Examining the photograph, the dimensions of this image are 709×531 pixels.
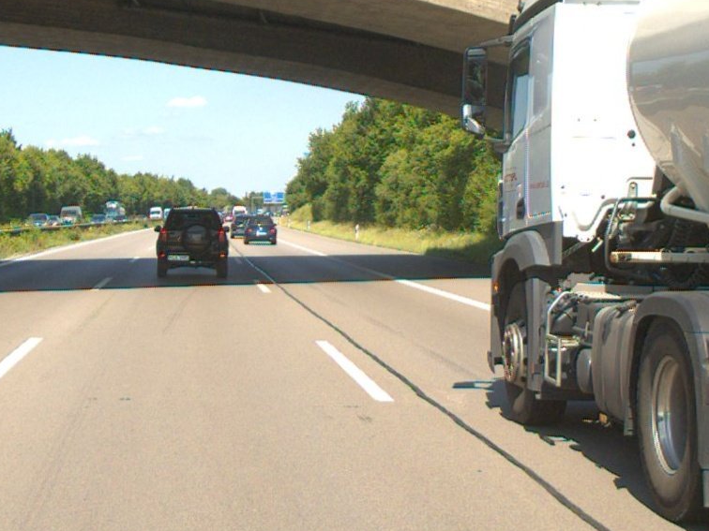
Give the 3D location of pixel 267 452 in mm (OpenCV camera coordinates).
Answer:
(-561, 1153, 9791)

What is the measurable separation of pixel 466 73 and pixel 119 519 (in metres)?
45.5

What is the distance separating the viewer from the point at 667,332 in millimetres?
8561

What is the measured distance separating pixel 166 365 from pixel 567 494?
7378 millimetres

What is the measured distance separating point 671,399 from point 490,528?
1355 mm

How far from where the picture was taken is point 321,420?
11457 millimetres

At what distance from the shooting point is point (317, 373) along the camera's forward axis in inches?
586

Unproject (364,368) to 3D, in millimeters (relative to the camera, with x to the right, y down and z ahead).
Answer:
(94, 988, 15299)

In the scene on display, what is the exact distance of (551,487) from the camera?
29.2 feet

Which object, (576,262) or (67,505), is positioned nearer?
(67,505)

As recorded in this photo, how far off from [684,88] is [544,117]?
2375 millimetres

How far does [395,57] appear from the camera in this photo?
4916 centimetres

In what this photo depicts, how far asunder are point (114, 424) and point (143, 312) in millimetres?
12463

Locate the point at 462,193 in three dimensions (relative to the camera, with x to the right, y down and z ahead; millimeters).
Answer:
(5277, -3366, 74934)

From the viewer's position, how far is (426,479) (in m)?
8.95

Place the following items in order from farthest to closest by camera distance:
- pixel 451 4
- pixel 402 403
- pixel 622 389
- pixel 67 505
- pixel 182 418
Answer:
1. pixel 451 4
2. pixel 402 403
3. pixel 182 418
4. pixel 622 389
5. pixel 67 505

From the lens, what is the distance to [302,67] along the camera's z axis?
4754 cm

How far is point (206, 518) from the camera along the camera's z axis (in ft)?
25.1

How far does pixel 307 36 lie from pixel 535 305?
115 feet

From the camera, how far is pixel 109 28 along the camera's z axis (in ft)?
130

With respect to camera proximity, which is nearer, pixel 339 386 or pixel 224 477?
pixel 224 477

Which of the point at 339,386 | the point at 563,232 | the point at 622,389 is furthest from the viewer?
the point at 339,386

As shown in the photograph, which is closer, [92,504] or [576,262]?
[92,504]
